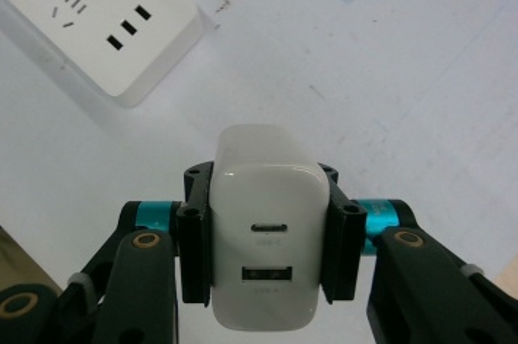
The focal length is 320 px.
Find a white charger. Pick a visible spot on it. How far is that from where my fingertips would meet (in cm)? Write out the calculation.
Where the fingertips would meet: at (249, 187), depth: about 11.2 cm
White charger: at (269, 185), depth: about 7.9 cm
Ahead = object depth - fingertip depth = 7.9 - 11.2 = -3.3 cm
Right of the fingertips: about 0.2 cm
Down from the fingertips: about -0.2 cm
Distance = sqrt(ahead^2 + right^2 + down^2) = sqrt((-3.3)^2 + 0.2^2 + (-0.2)^2) = 3.3 cm
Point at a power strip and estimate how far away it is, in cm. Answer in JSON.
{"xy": [124, 34], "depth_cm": 21.4}
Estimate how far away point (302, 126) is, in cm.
23.2
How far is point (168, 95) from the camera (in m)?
0.239
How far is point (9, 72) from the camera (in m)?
0.247
